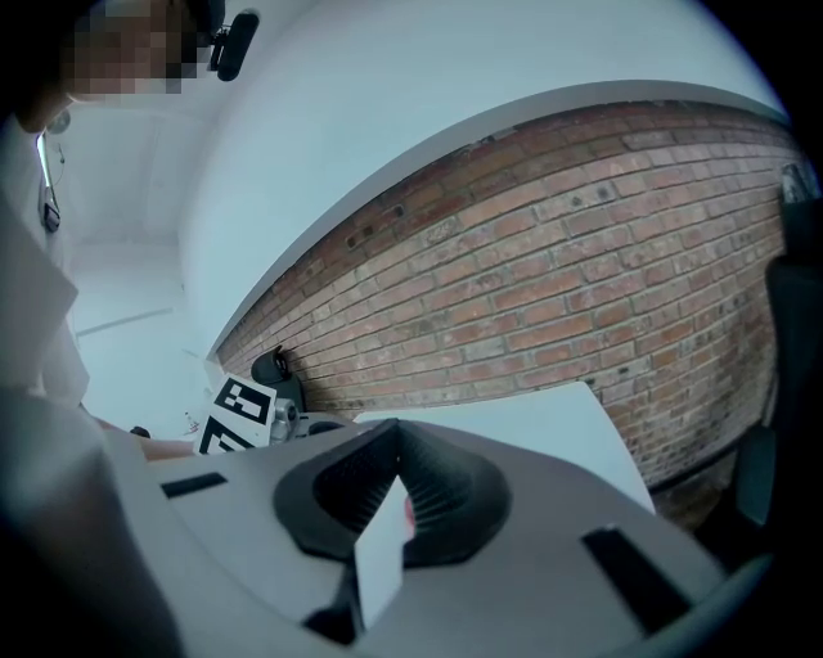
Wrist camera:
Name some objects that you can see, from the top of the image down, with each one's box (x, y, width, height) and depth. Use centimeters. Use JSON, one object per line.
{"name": "black office chair", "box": [251, 346, 55, 68], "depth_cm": 77.8}
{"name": "black and white marker", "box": [215, 377, 58, 48], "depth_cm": 15.3}

